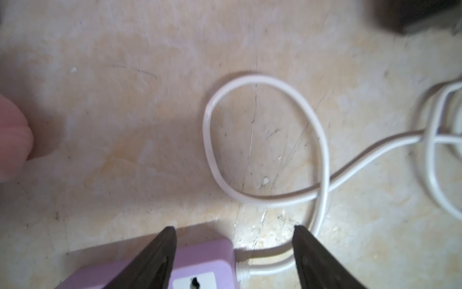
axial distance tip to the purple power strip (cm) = 1.8
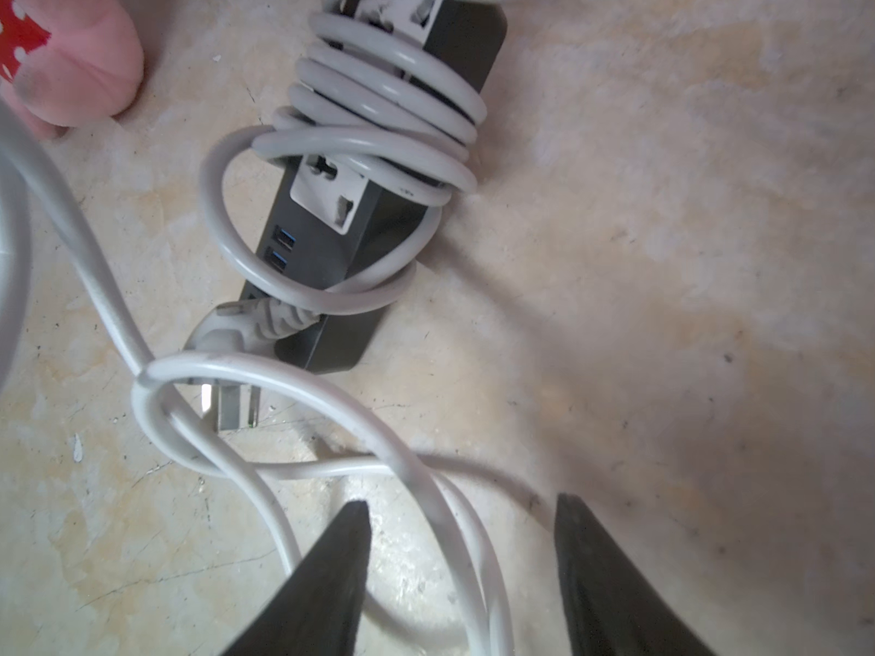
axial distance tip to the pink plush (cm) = 20.4
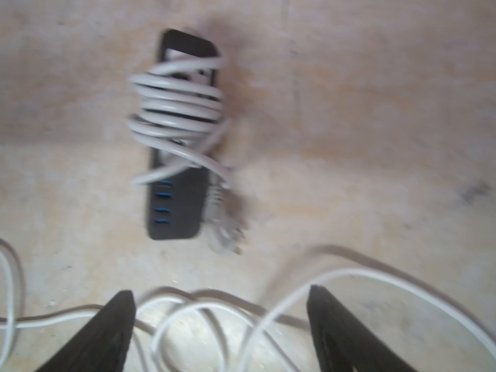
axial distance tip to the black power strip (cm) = 10.4
